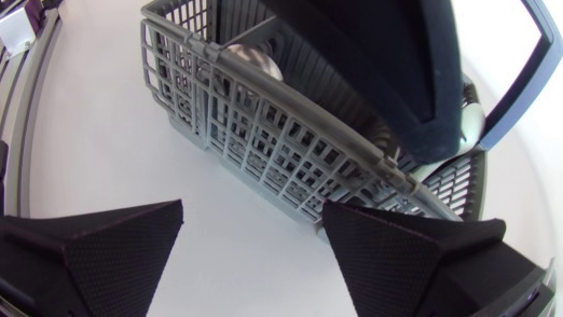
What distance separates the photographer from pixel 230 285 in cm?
16.1

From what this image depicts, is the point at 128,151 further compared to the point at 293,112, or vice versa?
the point at 128,151

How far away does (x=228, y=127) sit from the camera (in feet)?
0.511

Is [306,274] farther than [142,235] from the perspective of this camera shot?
Yes

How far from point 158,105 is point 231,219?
0.436 feet

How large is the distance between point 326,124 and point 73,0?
21.68 inches

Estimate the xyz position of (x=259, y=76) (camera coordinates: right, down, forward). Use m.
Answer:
(-0.010, -0.038, 0.110)

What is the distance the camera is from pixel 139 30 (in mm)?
261

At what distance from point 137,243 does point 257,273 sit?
0.411ft

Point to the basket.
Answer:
(243, 123)

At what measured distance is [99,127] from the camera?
7.41 inches

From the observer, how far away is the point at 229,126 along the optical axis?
0.154 metres

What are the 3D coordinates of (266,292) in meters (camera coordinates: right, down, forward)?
(-0.009, 0.101, 0.164)

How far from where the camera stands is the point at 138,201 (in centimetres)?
17.1

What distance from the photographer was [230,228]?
0.594ft

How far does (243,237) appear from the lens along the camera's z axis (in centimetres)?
18.0

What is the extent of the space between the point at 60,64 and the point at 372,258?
379 mm

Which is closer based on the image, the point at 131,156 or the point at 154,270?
the point at 154,270
